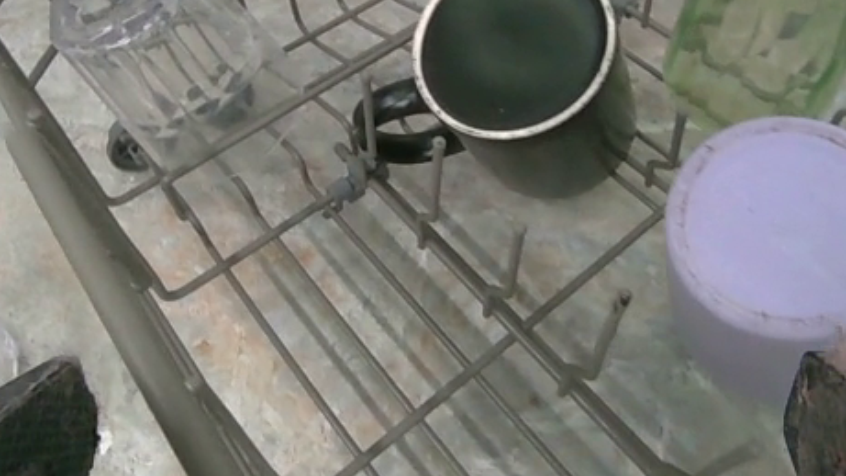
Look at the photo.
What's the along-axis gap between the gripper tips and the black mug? Approx. 188 mm
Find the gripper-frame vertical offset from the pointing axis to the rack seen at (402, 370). Down 166 mm
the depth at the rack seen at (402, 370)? Approx. 325 mm
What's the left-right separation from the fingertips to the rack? Left 14 mm
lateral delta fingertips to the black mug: Right 33 mm
